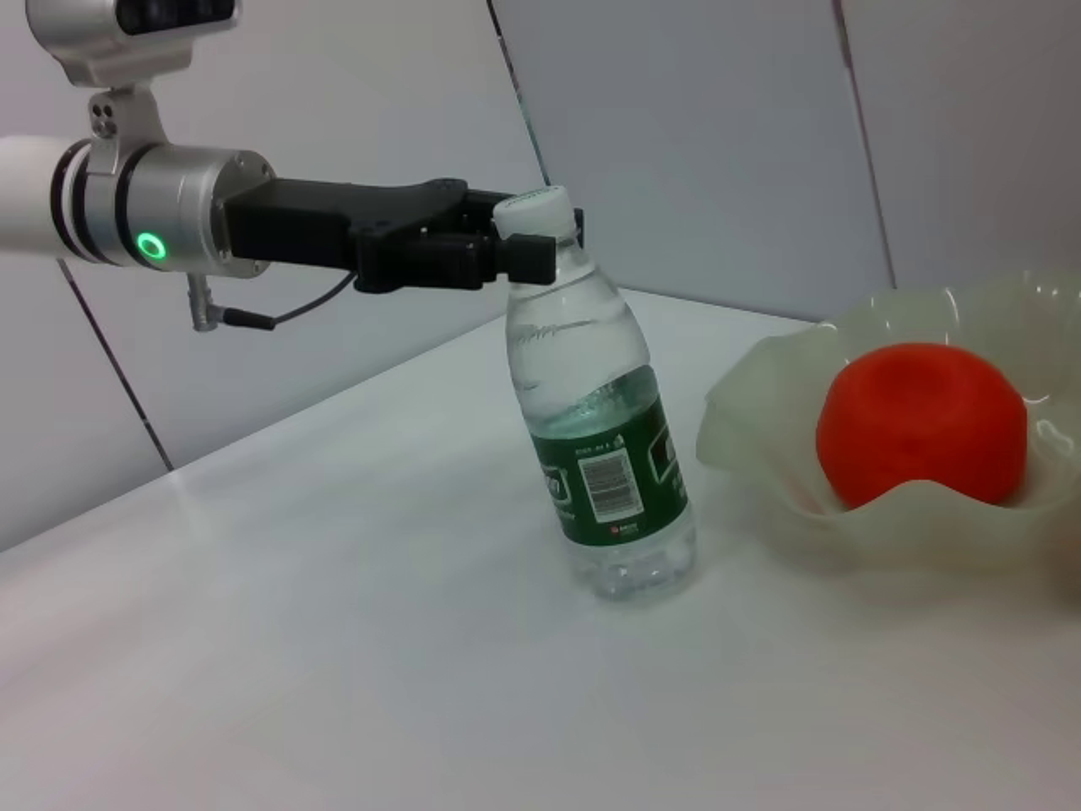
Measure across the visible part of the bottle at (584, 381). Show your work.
Actual size ≈ 18.5 cm
Endpoints: (525, 194), (652, 592)
Size in the image = sqrt((652 - 525)^2 + (592 - 194)^2) = 418 px
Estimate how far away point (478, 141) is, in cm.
90.0
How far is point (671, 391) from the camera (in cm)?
66.3
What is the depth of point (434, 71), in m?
0.868
